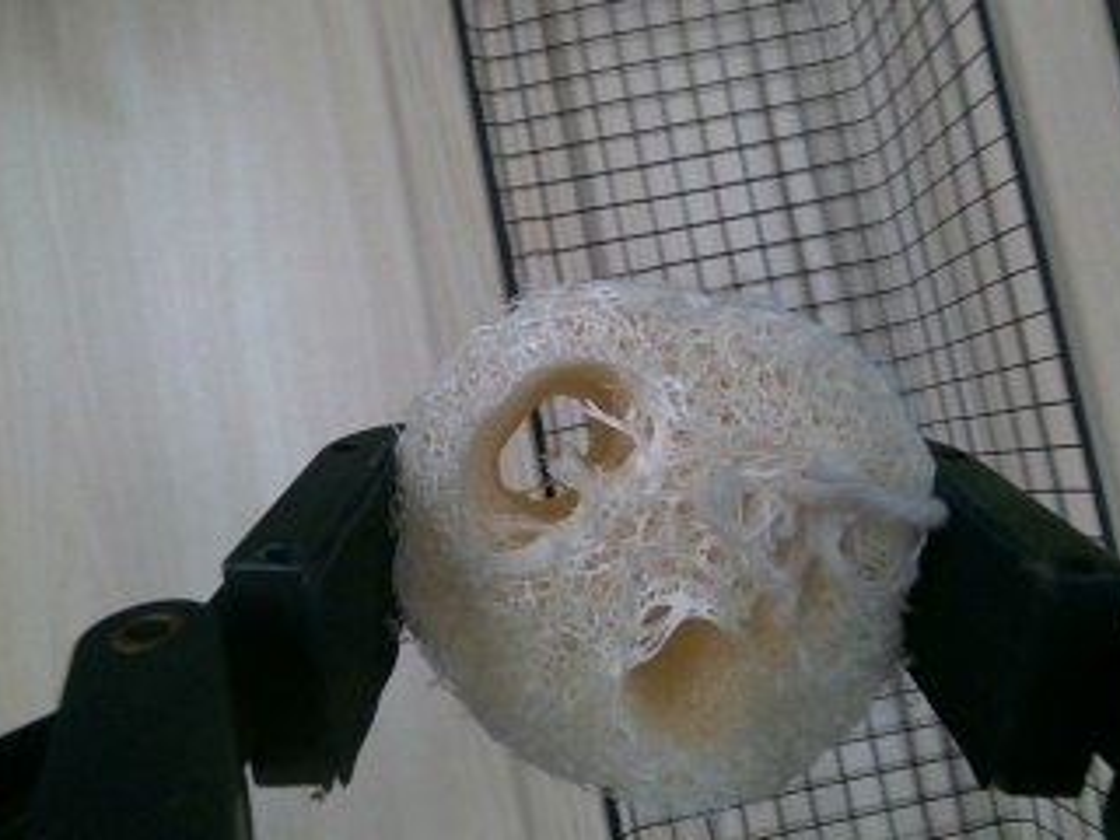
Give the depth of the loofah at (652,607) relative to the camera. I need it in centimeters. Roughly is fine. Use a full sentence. Measured from the camera, the loofah at (652,607) is 7 centimeters away.
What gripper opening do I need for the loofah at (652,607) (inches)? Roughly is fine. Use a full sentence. A grasp on the loofah at (652,607) requires a jaw opening of about 2 inches.
